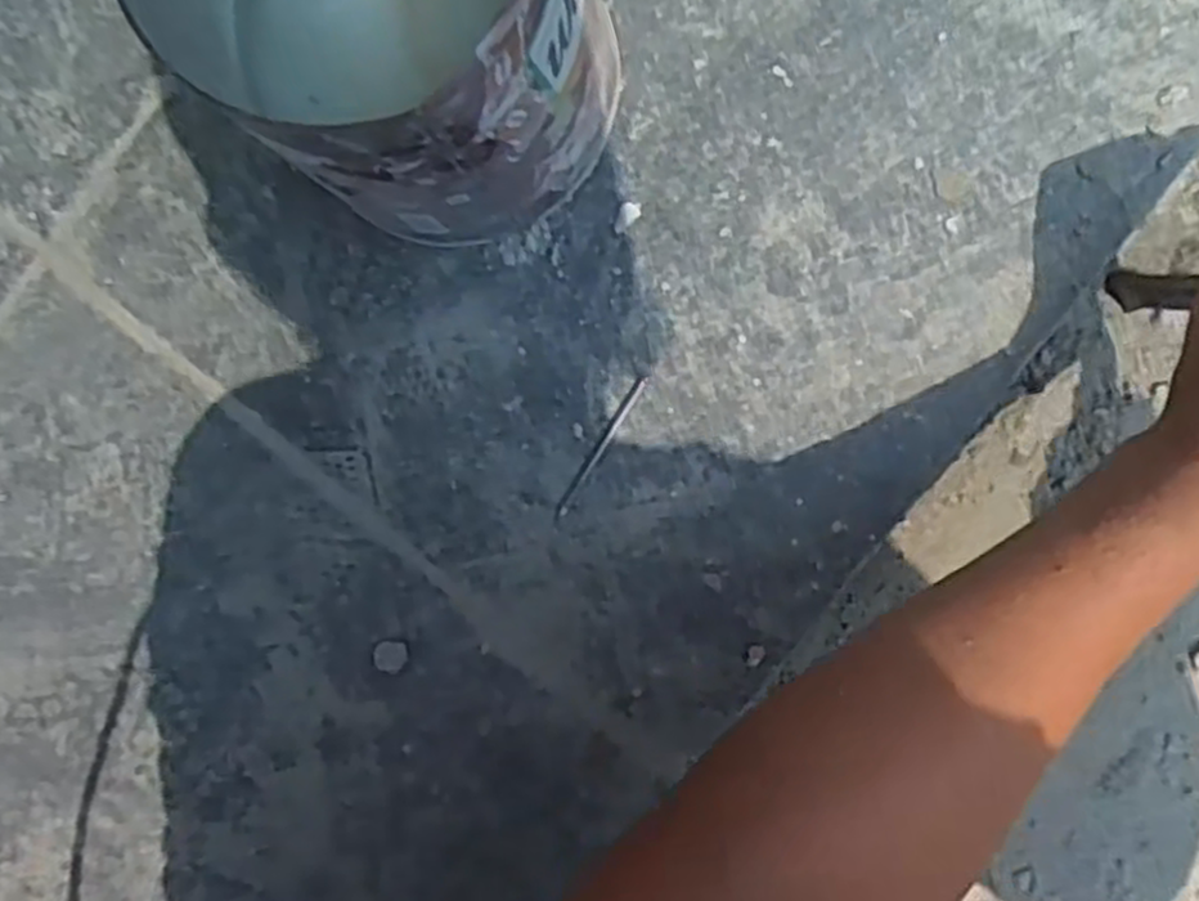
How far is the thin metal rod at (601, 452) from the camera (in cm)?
43.9
